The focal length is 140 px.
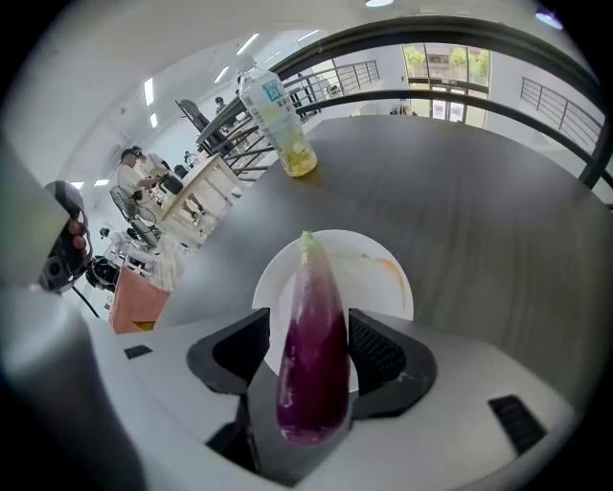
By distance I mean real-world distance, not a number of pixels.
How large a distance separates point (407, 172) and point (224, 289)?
32.0 cm

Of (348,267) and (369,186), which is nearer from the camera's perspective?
(348,267)

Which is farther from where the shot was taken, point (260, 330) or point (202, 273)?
point (202, 273)

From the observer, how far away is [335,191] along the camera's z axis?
0.207m

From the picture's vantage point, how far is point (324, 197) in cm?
21.0

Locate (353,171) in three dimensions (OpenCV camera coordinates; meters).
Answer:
(0.075, -0.111, 0.215)

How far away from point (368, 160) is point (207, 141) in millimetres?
2187

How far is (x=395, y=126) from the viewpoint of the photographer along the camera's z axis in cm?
24.8

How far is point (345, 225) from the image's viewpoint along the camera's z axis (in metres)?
0.169

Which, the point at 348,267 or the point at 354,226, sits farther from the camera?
the point at 354,226

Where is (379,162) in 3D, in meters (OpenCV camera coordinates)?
(0.116, -0.125, 0.203)

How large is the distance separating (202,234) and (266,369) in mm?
2806

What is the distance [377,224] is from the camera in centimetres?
15.2

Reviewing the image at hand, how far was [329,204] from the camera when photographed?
19.8 centimetres

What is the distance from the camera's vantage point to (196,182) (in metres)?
1.084

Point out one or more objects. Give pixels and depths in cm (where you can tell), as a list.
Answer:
- eggplant (310, 374)
- white plate (383, 277): 11.5 cm

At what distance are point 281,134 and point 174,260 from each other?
3.458 m

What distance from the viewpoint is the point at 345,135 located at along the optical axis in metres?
0.295
